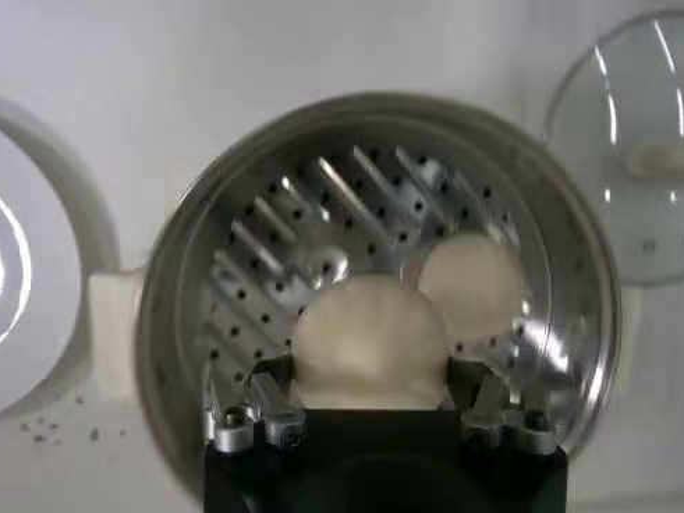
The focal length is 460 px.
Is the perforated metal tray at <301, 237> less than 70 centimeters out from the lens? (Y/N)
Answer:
Y
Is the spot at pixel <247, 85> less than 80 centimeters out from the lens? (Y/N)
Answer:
Y
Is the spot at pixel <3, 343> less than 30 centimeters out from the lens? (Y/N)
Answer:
N
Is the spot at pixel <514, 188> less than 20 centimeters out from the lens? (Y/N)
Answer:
N
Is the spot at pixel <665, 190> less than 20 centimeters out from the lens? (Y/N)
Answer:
N
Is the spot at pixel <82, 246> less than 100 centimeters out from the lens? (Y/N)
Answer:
Y
